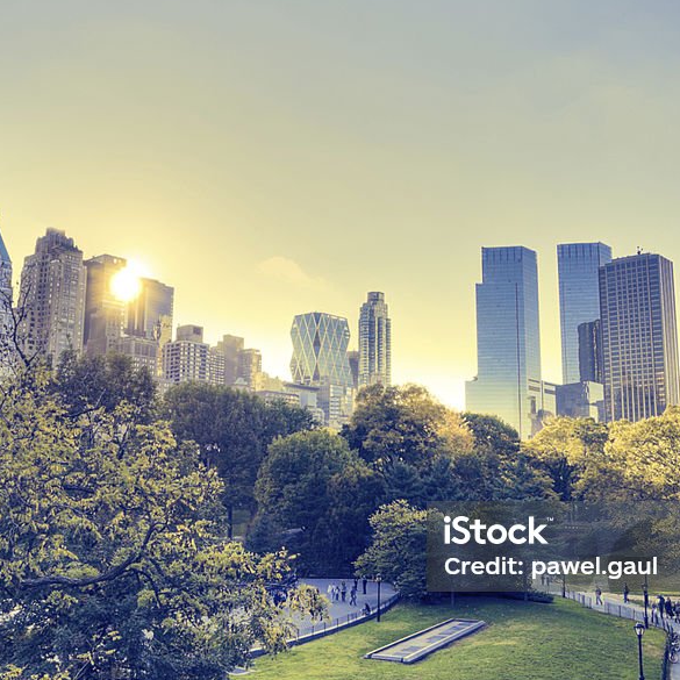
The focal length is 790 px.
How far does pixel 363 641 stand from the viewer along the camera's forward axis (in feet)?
134

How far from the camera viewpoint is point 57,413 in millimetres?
16363

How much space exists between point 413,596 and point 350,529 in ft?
35.8

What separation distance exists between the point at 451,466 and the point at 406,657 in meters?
26.9

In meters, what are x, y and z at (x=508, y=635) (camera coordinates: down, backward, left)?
(15.58, -41.83, -8.82)

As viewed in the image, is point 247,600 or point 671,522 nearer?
point 247,600

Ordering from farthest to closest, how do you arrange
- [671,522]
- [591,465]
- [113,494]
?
[591,465] → [671,522] → [113,494]

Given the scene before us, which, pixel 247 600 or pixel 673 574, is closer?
pixel 247 600

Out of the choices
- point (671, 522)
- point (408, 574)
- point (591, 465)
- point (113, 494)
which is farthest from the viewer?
point (591, 465)

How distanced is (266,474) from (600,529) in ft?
88.0

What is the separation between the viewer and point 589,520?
63306 mm

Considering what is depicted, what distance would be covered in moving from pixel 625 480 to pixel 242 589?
55.0m

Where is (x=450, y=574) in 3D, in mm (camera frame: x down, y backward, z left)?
(15008, -50520, -6980)

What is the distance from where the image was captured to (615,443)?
71899 mm

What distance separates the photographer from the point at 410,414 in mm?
77494

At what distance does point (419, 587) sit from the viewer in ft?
163

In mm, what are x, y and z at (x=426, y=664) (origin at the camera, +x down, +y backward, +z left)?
(14808, -36048, -3883)

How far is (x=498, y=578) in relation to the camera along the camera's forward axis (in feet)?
166

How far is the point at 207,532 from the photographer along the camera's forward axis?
17231mm

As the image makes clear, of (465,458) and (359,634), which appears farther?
(465,458)

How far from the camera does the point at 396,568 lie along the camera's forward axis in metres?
50.2

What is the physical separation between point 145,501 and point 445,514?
39248 mm

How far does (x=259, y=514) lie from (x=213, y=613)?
50586mm
